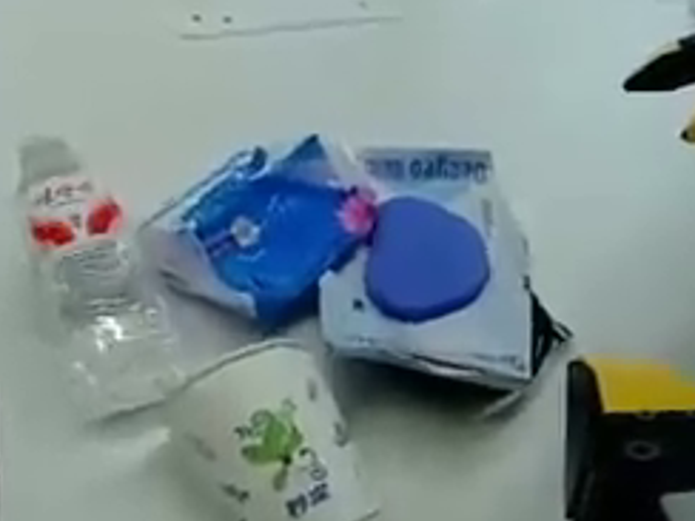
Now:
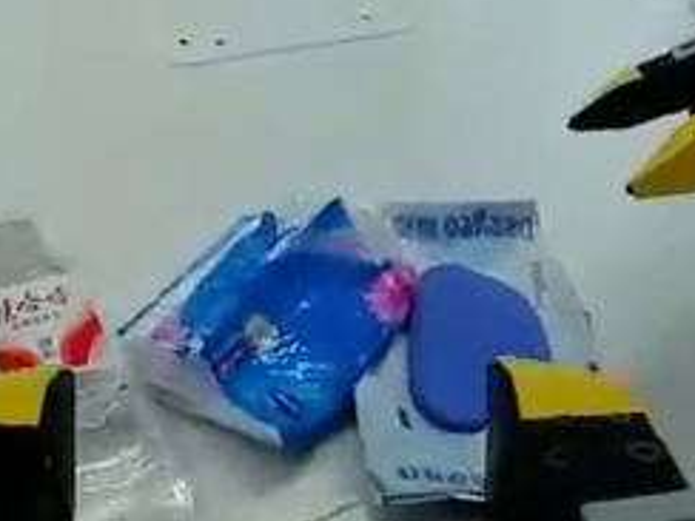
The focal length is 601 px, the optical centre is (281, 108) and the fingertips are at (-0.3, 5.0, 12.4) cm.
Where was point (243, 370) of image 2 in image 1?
[229, 258]
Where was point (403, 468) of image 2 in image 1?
[351, 336]
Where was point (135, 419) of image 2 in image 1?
[142, 294]
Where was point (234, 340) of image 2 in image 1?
[223, 235]
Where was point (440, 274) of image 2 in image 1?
[401, 203]
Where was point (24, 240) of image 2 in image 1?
[57, 152]
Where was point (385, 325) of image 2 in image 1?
[350, 235]
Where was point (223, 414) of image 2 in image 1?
[212, 290]
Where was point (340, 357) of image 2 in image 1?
[309, 255]
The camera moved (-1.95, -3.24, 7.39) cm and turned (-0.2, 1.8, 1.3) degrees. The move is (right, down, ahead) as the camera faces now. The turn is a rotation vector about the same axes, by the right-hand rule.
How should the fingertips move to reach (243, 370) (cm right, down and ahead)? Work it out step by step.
Match in image 1: (229, 258)
Lens distortion: too large to triangulate
Estimated depth ~ 23.9 cm
Right of the camera ~ -1.6 cm
Down from the camera ~ 11.2 cm
From the fingertips = (right, down, depth) - fingertips = (-1.6, 11.2, 23.9) - (-0.3, 5.0, 12.4) = (-1.3, 6.2, 11.5) cm
Between the fingers? no
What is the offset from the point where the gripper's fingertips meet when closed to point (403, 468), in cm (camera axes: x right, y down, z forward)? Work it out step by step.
Match in image 1: (351, 336)
Lens distortion: too large to triangulate
Estimated depth ~ 20.0 cm
Right of the camera ~ 4.7 cm
Down from the camera ~ 14.0 cm
From the fingertips = (right, down, depth) - fingertips = (4.7, 14.0, 20.0) - (-0.3, 5.0, 12.4) = (5.0, 9.0, 7.6) cm
Between the fingers? no
